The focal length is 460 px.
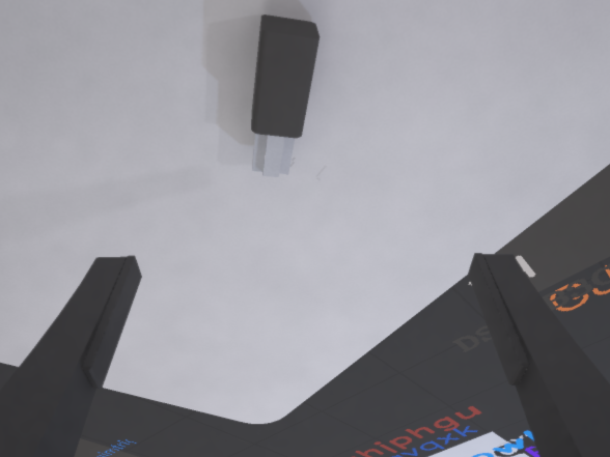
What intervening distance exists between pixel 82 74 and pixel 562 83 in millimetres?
144

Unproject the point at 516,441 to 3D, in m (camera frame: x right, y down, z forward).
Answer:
(0.150, 0.152, 0.326)

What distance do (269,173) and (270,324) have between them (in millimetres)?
93

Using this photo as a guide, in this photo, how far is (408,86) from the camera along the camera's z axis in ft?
0.464

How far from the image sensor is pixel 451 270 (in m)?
0.199

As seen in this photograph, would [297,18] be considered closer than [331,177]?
Yes

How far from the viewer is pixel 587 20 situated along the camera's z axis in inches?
5.22

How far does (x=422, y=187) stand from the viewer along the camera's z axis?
168 mm

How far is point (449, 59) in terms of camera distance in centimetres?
13.7

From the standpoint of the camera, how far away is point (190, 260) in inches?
7.19

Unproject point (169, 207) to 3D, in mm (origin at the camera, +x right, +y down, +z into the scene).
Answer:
(-48, -7, 165)

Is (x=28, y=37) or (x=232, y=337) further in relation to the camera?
(x=232, y=337)

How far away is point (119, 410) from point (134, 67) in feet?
0.660

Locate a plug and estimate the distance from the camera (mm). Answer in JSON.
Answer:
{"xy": [281, 90], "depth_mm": 125}

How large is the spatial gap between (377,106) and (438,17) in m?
0.030

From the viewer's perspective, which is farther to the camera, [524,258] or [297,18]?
[524,258]

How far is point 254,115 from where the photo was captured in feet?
0.426

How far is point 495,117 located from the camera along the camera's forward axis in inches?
5.95
